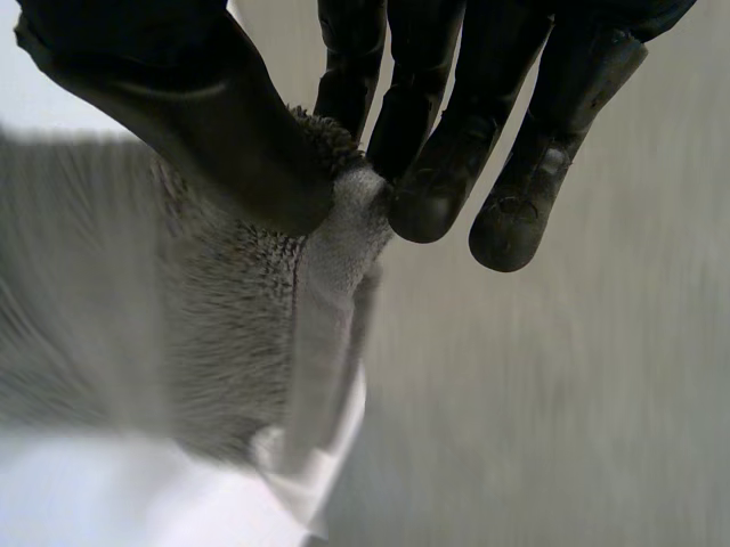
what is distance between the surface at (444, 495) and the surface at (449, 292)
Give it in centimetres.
33.4 centimetres

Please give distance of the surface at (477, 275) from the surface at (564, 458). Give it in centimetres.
29.6 centimetres

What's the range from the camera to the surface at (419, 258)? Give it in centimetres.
62.6 centimetres

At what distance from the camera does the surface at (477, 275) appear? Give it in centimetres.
61.0 centimetres

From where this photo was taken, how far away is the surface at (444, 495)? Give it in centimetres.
70.5 centimetres

